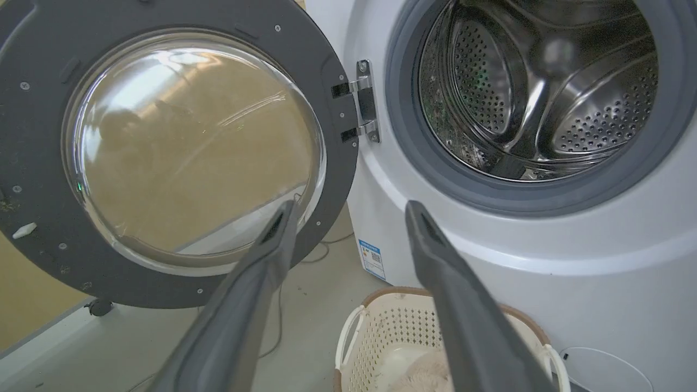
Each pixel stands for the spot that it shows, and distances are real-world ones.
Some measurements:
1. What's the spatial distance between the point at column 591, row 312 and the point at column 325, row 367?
The distance is about 484 mm.
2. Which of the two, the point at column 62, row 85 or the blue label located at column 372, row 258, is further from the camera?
Farther: the blue label located at column 372, row 258
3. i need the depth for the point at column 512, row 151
Depth: 694 mm.
